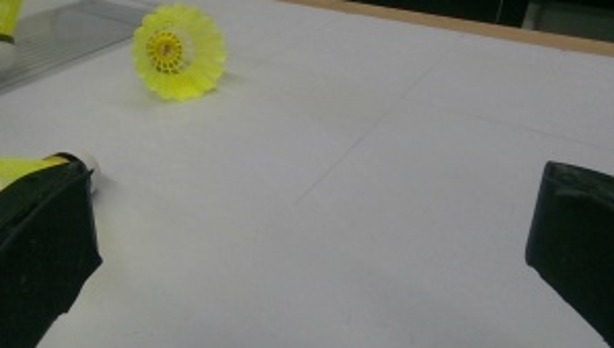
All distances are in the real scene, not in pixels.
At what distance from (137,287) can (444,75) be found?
270 millimetres

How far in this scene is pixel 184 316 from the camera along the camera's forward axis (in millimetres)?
169

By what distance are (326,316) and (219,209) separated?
0.08 metres

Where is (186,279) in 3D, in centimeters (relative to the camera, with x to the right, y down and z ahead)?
(-5.0, 4.3, 18.3)

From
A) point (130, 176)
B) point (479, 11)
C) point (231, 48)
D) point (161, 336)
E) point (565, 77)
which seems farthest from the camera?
point (479, 11)

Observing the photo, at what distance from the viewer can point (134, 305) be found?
0.17 metres

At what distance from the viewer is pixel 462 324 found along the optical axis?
17.2 cm

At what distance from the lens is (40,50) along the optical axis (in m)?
0.33

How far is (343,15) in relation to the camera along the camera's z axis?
46.1cm

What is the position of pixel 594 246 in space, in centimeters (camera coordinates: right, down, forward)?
(4.9, 1.2, 8.1)

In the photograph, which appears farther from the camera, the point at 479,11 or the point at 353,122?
the point at 479,11

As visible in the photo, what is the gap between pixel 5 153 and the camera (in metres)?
0.25

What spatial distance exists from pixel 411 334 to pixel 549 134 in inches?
6.99

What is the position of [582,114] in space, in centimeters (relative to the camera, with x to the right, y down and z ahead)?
(17.8, -3.9, 30.3)

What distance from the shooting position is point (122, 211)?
0.21 meters

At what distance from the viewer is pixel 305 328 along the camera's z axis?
168 mm

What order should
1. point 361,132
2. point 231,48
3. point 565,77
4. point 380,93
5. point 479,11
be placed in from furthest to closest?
point 479,11 > point 231,48 > point 565,77 > point 380,93 > point 361,132

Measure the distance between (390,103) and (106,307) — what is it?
0.22 meters

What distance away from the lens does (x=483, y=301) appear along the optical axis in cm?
18.0

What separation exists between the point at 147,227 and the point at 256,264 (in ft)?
0.19

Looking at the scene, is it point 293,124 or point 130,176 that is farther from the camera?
point 293,124

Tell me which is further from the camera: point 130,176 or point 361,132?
point 361,132

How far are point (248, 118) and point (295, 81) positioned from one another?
0.06 metres
